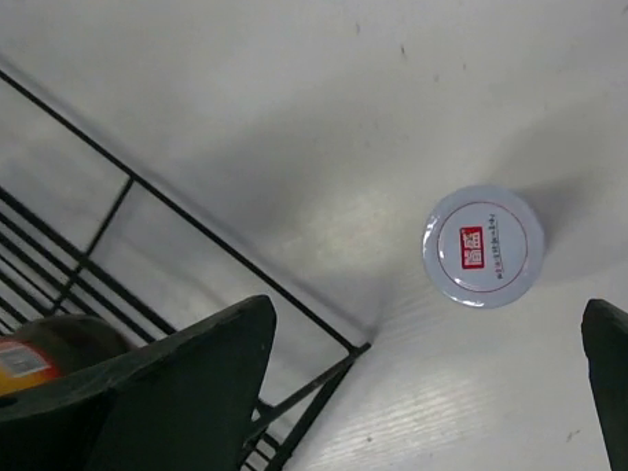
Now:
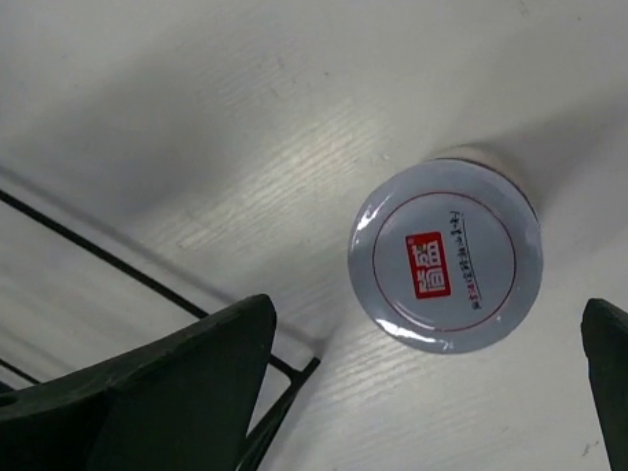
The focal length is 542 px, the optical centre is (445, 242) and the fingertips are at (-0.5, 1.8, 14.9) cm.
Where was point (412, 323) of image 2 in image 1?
[459, 285]
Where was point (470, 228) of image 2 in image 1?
[501, 226]
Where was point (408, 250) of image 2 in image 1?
[461, 237]
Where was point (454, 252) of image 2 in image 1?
[489, 240]
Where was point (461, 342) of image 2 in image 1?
[488, 301]
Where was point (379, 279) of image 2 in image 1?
[440, 256]
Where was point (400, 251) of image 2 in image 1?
[455, 238]
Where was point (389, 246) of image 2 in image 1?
[449, 234]
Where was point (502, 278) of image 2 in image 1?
[517, 259]
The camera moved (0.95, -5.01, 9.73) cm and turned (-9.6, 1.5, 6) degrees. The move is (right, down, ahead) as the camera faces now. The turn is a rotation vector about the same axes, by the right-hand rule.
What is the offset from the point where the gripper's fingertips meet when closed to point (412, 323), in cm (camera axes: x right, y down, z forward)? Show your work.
Match in image 1: (459, 285)
Lens distortion: small
With the camera's turn undone = (459, 285) rotated by (9.6, -1.5, -6) degrees = (444, 193)
Shift in y = 193 − 323 = -130 px
Pixels from centre = 193 − 242 = -49 px
Depth = (focal length × move down − pixels from centre × move ahead) / shift = (542 × (-5.01) − (-49) × 9.73) / (-130) = (-2715.42 − (-476.77)) / (-130) = -2238.65 / (-130) = 17.2 cm
Right of the camera = (x − centre x) × depth / focal length = (412 − 445) × 17.2 / 542 = -1.0 cm
Down from the camera = (y − centre y) × depth / focal length = (323 − 242) × 17.2 / 542 = 2.6 cm
Offset = (right, down, depth) − fingertips = (-1.0, 2.6, 17.2) − (-0.5, 1.8, 14.9) = (-0.5, 0.8, 2.3) cm
If I closed now, would that point be between the fingertips? no
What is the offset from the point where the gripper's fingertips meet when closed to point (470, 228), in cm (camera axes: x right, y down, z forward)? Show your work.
Match in image 1: (501, 226)
Lens distortion: small
With the camera's turn undone = (501, 226) rotated by (9.6, -1.5, -6) degrees = (481, 129)
Shift in y = 129 − 228 = -99 px
Pixels from centre = 129 − 242 = -113 px
Depth = (focal length × move down − pixels from centre × move ahead) / shift = (542 × (-5.01) − (-113) × 9.73) / (-99) = (-2715.42 − (-1099.49)) / (-99) = -1615.93 / (-99) = 16.3 cm
Right of the camera = (x − centre x) × depth / focal length = (470 − 445) × 16.3 / 542 = 0.8 cm
Down from the camera = (y − centre y) × depth / focal length = (228 − 242) × 16.3 / 542 = -0.4 cm
Offset = (right, down, depth) − fingertips = (0.8, -0.4, 16.3) − (-0.5, 1.8, 14.9) = (1.3, -2.2, 1.4) cm
If I closed now, would that point be between the fingertips? no
